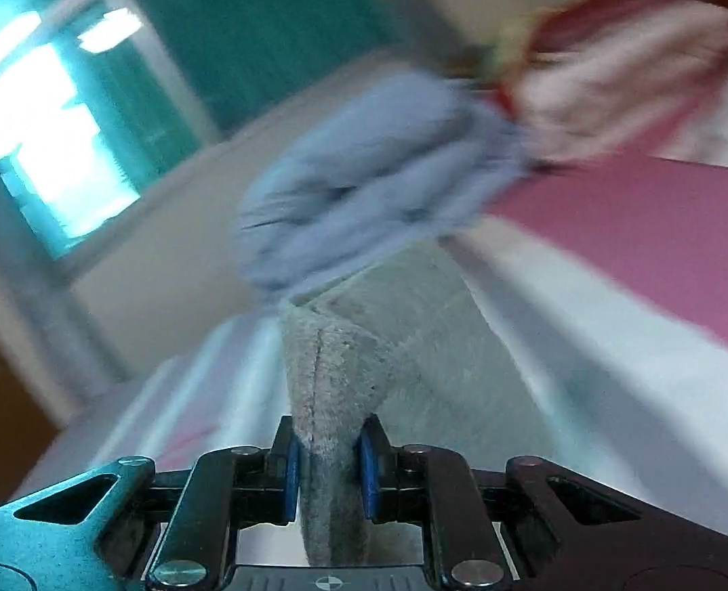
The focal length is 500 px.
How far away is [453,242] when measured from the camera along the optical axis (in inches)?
30.71

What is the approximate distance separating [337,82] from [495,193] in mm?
1074

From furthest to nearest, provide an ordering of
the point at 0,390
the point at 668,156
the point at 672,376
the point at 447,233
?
the point at 0,390 → the point at 447,233 → the point at 668,156 → the point at 672,376

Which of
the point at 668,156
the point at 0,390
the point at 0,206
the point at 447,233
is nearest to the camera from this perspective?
the point at 668,156

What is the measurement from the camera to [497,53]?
0.839 meters

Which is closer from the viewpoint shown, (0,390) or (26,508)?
(26,508)

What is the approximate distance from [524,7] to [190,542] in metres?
1.909

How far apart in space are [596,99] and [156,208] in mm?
1521

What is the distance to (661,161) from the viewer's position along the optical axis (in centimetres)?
58.6

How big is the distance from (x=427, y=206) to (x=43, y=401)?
1.867 meters

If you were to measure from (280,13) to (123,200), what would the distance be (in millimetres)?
927

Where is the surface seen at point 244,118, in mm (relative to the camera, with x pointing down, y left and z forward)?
(-650, 429, 1738)

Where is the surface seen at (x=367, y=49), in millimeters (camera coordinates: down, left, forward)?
(-902, -22, 1706)

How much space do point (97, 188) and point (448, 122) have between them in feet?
4.974

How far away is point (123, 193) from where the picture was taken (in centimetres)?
177.7

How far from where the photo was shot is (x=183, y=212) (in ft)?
5.720

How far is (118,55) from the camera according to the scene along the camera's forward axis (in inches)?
64.26

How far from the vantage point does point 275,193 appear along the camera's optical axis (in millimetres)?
877

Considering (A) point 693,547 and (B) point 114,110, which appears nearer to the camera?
(A) point 693,547

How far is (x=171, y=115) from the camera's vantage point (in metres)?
1.717

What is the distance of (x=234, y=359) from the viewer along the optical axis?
914 millimetres

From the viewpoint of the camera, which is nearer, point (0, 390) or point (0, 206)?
point (0, 206)

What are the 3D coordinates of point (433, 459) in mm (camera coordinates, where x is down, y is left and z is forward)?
(31, -14, 94)
